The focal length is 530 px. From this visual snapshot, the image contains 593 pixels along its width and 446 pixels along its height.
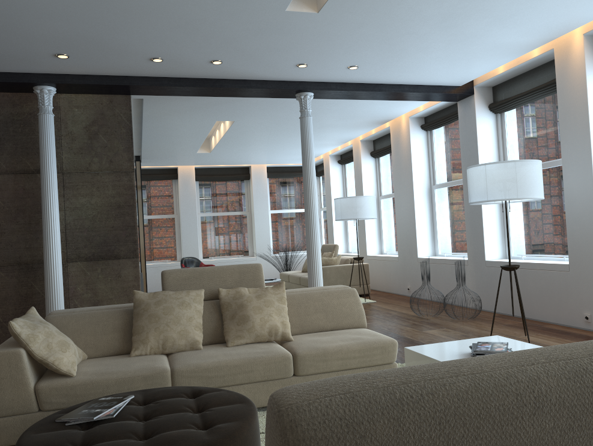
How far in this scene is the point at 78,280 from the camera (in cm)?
602

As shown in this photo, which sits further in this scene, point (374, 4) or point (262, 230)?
point (262, 230)

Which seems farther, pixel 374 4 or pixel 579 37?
pixel 579 37

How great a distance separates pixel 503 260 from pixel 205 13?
469 cm

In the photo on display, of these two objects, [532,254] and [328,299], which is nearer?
[328,299]

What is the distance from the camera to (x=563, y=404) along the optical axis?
76cm

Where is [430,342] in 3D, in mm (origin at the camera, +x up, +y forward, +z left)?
(-1198, 5329, -1343)

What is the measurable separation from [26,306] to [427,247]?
19.5 feet

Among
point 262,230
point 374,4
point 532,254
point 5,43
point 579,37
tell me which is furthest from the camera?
point 262,230

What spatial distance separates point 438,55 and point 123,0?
10.8 ft

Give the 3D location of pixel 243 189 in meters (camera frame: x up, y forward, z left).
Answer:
(0.86, 13.87, 1.37)

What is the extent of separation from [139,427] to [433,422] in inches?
76.1

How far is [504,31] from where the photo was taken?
514 cm

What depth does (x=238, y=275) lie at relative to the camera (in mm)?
4174

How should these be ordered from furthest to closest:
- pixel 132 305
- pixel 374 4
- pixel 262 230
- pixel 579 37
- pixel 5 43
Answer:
1. pixel 262 230
2. pixel 579 37
3. pixel 5 43
4. pixel 374 4
5. pixel 132 305

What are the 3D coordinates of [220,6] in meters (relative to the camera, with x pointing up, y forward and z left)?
(1.72, 4.25, 0.60)

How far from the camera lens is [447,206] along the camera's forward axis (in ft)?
27.7

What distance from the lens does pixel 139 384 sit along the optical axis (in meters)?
3.24

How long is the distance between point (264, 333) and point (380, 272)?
6607 mm

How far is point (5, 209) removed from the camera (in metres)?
5.84

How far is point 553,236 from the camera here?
6.30 metres

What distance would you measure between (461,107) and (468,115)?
22 cm

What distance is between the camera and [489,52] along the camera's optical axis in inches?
226
